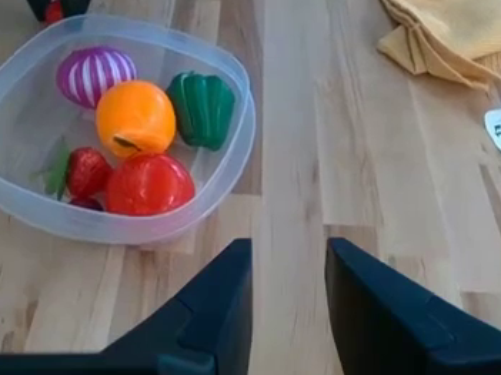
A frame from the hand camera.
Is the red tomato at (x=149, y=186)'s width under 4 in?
Yes
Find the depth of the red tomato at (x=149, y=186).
Roughly 27.6 cm.
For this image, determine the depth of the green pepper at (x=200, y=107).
Around 32.2 cm.
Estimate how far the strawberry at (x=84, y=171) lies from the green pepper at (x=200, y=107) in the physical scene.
They're about 8.8 cm apart.
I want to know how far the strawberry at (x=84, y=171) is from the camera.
That's 29.2 cm.
